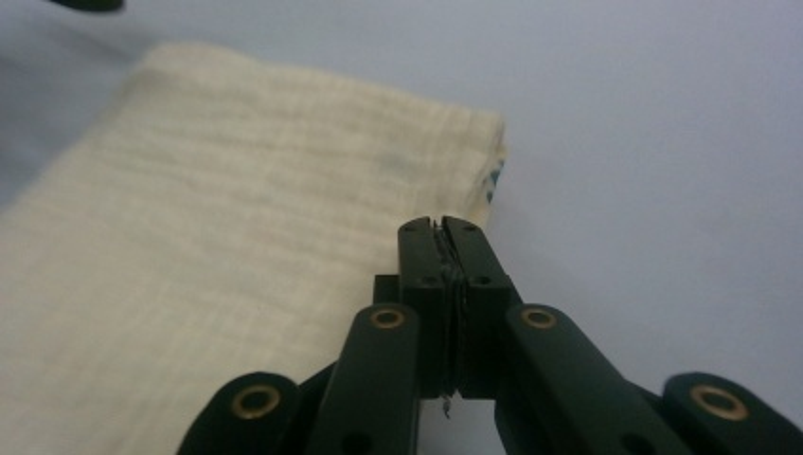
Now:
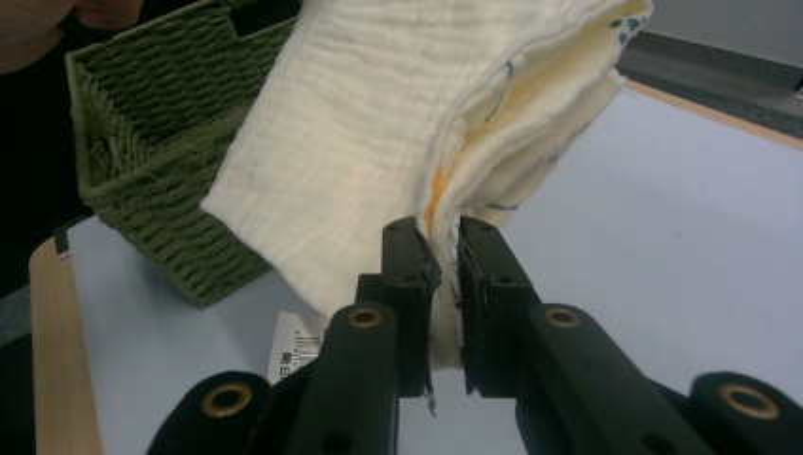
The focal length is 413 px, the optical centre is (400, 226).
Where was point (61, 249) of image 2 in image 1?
out of view
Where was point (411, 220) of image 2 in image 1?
moved
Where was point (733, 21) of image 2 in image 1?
out of view
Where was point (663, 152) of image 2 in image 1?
out of view
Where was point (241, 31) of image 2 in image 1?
out of view
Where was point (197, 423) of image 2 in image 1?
on the gripper
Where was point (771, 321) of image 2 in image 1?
out of view
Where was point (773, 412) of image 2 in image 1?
on the gripper
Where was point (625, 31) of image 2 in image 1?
moved
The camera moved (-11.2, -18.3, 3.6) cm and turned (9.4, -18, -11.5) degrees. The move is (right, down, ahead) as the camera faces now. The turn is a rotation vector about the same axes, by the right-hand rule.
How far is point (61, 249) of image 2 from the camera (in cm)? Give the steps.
Same point in image 1: out of view, so can't triangulate
Estimated depth ≈ 40.3 cm
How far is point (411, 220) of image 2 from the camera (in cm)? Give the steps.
Same point in image 1: it moved, so can't triangulate
Estimated depth ≈ 11.9 cm
